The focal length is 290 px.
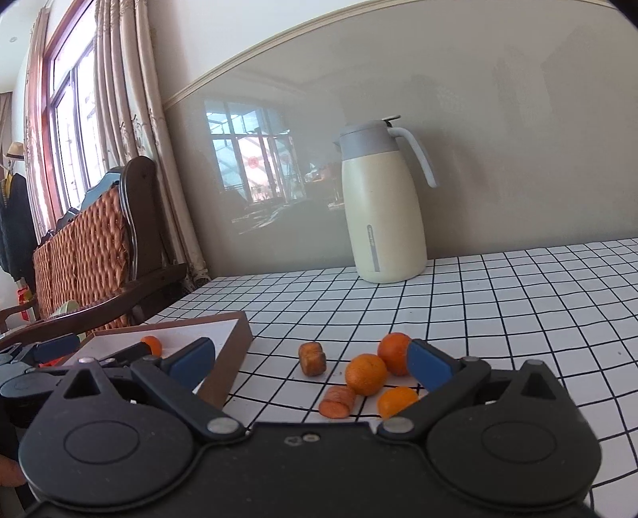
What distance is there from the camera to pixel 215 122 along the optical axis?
0.68 meters

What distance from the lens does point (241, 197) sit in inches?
28.57

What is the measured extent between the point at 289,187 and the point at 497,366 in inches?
21.98

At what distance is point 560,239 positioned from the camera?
44.0 cm

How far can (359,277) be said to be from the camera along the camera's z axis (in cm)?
55.6

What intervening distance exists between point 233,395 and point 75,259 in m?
1.06

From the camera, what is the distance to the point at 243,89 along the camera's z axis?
61.7 centimetres

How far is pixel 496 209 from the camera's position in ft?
1.60

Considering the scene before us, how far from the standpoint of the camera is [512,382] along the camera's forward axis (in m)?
0.07

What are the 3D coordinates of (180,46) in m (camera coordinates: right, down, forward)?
(-0.404, -0.692, 0.656)

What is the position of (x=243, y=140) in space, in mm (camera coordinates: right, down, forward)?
(-168, -318, 666)

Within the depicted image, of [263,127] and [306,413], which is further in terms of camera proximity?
[263,127]

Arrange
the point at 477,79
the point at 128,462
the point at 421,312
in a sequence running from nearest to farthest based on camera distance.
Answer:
the point at 128,462, the point at 421,312, the point at 477,79

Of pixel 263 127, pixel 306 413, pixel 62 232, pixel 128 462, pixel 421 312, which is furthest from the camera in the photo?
pixel 62 232

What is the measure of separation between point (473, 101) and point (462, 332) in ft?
1.42

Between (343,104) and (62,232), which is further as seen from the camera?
(62,232)

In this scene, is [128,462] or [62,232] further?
[62,232]

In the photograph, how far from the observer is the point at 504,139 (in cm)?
43.5

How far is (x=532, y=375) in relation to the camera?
0.222 feet

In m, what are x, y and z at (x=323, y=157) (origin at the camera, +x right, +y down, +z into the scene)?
(0.026, -0.240, 0.602)

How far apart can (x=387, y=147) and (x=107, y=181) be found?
0.86 meters

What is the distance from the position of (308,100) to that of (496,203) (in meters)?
0.44

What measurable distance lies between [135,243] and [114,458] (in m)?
0.79
